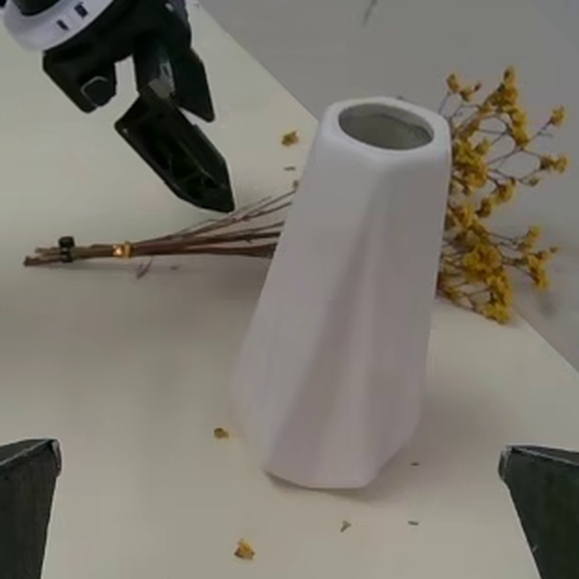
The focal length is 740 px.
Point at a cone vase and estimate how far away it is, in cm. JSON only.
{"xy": [345, 300], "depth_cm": 24.7}
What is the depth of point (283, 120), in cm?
52.2
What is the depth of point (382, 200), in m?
0.225
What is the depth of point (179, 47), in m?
0.326
